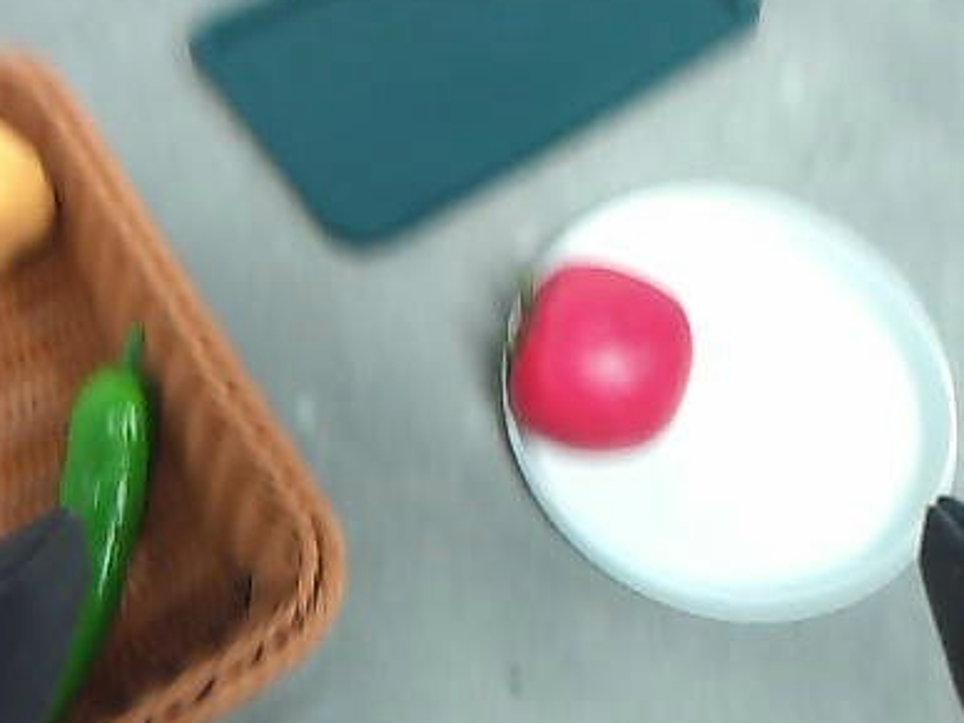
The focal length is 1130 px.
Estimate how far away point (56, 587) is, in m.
0.115
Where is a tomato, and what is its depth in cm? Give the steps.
Location: (599, 372)
Endpoints: (579, 447), (622, 273)
Size in pixels = √((622 - 579)² + (447 - 273)²) = 179 px
True size ≈ 6.9 cm
Depth = focal length · true size / size in pixels = 1130 · 6.9 / 179 = 43.6 cm
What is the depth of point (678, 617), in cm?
43.6
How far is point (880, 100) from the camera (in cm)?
58.0
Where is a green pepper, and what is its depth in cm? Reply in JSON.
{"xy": [100, 484], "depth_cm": 41.0}
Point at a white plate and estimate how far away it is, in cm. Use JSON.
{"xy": [775, 504], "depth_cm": 45.7}
